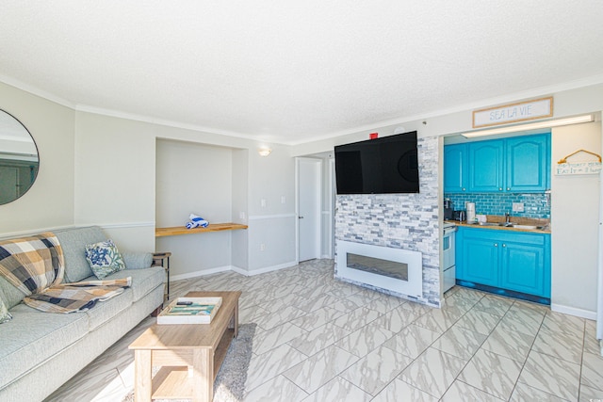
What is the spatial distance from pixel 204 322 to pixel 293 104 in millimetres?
2229

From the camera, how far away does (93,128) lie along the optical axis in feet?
10.2

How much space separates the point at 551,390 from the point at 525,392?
19 cm

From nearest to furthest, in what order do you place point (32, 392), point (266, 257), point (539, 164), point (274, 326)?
point (32, 392), point (274, 326), point (539, 164), point (266, 257)

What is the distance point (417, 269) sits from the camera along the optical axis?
3.26 m

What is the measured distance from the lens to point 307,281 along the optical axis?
4137 mm

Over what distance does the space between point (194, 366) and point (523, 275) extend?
3783 millimetres

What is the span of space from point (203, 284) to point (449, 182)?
4.08 m

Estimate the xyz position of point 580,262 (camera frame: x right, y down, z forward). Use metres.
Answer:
(3.03, 0.66, 2.93)

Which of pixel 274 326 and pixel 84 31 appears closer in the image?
pixel 84 31

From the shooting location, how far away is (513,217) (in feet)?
12.7

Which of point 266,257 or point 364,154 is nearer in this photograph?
point 364,154

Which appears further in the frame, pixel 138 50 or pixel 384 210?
pixel 384 210

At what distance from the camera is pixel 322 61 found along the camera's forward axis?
1.99 metres

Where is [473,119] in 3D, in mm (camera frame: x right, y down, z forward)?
(1795, -856, 2826)

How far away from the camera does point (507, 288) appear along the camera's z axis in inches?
136

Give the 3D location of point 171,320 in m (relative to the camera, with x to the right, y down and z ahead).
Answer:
(-0.90, 0.83, 1.87)

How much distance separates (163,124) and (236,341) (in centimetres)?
284

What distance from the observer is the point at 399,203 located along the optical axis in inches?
138

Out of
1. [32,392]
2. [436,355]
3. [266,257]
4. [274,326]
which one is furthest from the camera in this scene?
[266,257]

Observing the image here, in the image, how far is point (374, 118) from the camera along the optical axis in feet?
11.2

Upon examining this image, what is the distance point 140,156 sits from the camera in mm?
3408

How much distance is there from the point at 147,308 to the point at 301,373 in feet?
5.57
